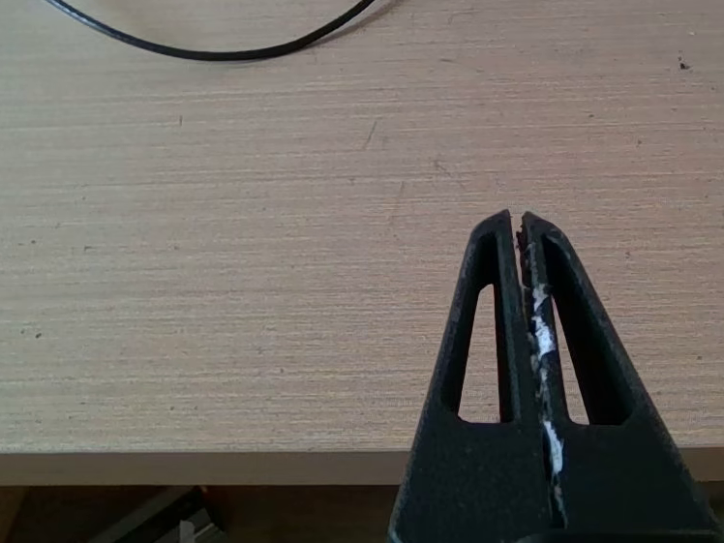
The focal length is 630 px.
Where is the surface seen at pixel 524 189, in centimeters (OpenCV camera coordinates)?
(8.0, -4.1, 30.1)

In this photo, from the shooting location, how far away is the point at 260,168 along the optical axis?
0.338m

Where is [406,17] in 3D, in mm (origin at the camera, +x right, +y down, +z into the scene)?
(29, -163, 400)

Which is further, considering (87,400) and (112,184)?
(112,184)

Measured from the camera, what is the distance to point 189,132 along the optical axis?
36.4cm

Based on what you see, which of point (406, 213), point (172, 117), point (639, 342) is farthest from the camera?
point (172, 117)

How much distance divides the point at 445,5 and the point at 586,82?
11.7 cm

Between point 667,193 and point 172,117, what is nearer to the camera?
point 667,193

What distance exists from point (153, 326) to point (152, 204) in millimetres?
71

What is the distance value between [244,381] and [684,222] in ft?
0.692

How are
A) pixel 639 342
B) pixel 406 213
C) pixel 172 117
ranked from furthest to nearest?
pixel 172 117 > pixel 406 213 > pixel 639 342

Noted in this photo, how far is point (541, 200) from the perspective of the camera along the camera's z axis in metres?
0.296

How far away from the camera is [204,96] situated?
0.382 meters

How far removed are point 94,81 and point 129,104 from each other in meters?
0.037

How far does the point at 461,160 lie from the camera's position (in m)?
0.319

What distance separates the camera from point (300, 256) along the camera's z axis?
0.301 metres

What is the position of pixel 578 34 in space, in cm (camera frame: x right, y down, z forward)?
(13.3, -14.6, 36.6)

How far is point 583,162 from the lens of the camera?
1.002 feet

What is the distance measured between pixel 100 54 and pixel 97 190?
0.125m

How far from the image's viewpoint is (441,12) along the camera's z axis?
399 millimetres

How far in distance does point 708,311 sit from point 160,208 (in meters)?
0.265

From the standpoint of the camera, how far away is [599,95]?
0.332 metres

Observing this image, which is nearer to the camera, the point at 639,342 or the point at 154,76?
the point at 639,342
